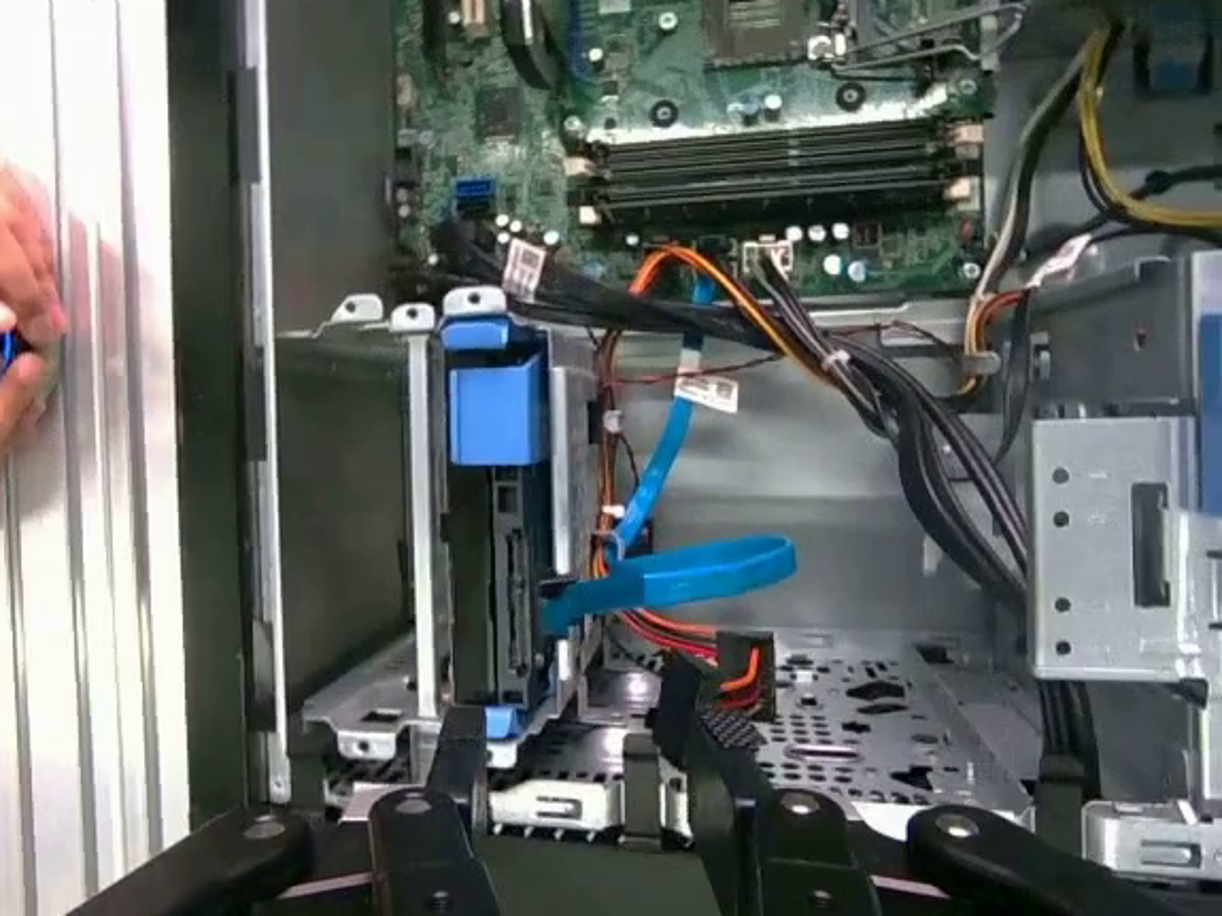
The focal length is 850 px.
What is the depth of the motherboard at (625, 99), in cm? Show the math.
Physical span ≈ 25.1 cm
Edge pixels: (396, 99), (993, 99)
Span in the image = 993 − 396 = 597 px
Depth = focal length × physical span ÷ span in the image = 850 × 25.1 ÷ 597 = 35.7 cm
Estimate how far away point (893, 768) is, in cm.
24.4
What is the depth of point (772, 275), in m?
0.309
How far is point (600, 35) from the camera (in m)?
0.363
